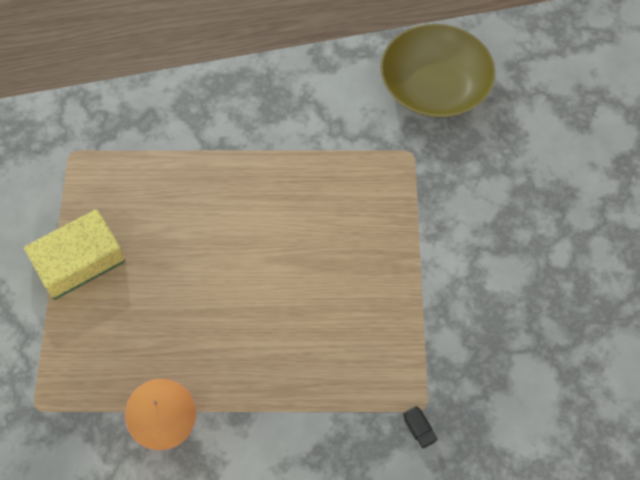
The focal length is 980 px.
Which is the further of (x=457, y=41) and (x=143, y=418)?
(x=457, y=41)

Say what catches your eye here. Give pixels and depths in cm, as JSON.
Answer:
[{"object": "plug", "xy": [419, 427], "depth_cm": 104.1}]

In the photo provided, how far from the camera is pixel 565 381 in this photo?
1.084m

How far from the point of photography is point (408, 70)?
1.275 metres

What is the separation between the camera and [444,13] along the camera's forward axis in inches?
91.15

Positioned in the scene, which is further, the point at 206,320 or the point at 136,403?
the point at 206,320

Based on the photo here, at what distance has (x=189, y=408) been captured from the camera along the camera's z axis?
101.5 centimetres

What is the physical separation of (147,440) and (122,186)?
1.114ft

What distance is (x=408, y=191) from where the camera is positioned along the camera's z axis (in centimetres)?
119.5

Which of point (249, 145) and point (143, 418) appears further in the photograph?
point (249, 145)

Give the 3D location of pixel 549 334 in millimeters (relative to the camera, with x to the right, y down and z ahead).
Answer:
(259, 107, 1110)

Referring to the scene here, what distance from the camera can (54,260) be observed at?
110.8 cm

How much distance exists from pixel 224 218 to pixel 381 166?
204 mm

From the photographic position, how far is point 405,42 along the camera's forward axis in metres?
1.272

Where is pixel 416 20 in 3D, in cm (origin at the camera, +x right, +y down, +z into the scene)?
(22.7, -51.6, 230.5)

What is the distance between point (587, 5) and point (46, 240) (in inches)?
30.53

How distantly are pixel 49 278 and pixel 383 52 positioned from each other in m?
0.500

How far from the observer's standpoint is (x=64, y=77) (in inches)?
87.65
